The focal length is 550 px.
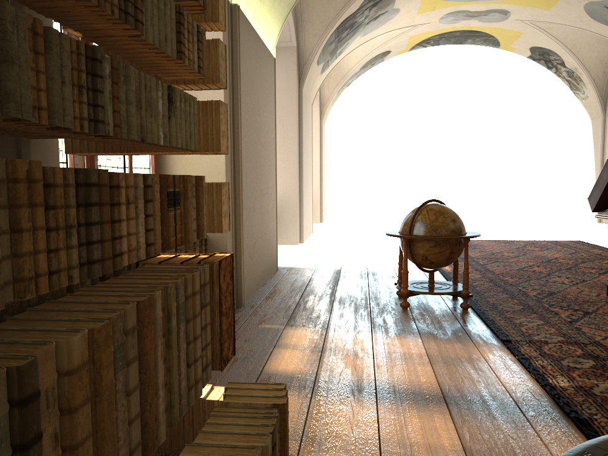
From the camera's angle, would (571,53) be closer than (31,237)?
No

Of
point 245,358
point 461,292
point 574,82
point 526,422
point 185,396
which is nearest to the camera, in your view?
point 185,396

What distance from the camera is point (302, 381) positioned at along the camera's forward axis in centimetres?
463

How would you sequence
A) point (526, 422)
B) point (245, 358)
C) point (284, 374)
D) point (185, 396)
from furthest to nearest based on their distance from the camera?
point (245, 358)
point (284, 374)
point (526, 422)
point (185, 396)

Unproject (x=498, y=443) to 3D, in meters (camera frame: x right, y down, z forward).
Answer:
(1.24, 1.38, 3.49)

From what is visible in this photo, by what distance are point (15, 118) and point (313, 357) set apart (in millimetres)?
4309

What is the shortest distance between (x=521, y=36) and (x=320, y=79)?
8948 millimetres

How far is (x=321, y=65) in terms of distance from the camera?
16.2 meters

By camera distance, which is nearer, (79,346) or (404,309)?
(79,346)

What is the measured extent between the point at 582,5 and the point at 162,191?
18.4 m

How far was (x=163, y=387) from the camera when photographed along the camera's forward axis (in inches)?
81.6

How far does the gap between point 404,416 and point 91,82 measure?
319 cm

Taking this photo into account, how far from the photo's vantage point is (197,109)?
282 cm

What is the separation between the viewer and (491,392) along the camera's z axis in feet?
14.3

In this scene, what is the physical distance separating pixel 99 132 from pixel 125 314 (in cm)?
58

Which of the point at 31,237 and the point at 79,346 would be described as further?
the point at 79,346

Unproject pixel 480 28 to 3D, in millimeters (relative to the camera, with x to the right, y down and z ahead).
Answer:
(6705, -7571, 20901)

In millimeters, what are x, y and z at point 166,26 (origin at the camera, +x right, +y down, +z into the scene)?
(-528, -775, 2122)

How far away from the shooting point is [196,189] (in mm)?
2532

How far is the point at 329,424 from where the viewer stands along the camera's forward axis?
12.4 feet

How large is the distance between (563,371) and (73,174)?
4.61 metres

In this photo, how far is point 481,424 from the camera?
3.79m

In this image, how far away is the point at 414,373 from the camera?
15.8ft
